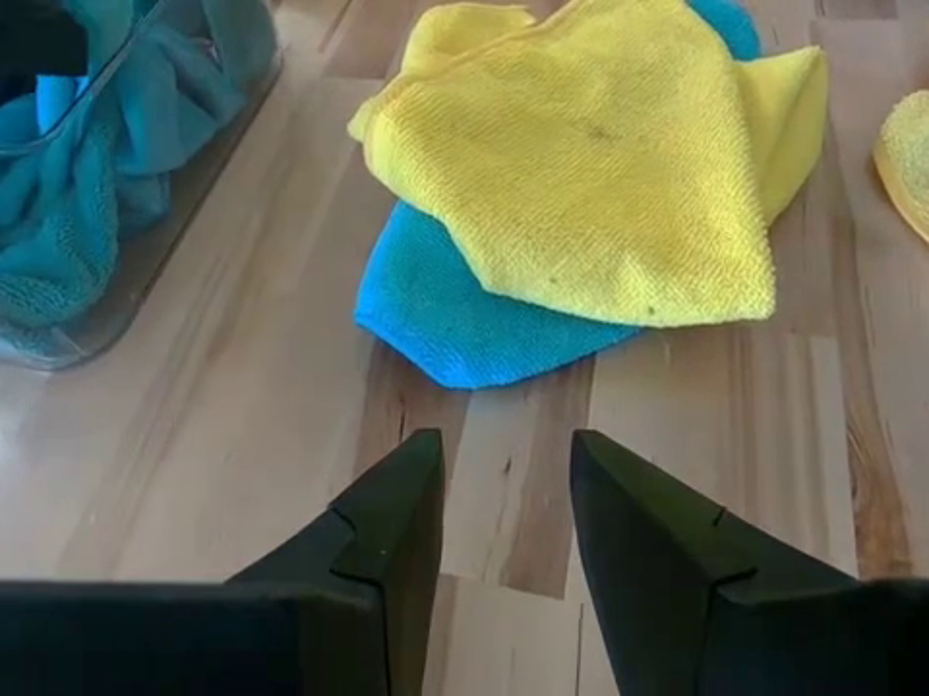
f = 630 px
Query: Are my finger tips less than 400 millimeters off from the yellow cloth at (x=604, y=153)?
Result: Yes.
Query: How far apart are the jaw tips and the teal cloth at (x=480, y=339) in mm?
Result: 116 millimeters.
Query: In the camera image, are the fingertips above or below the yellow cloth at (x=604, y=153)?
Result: Below.
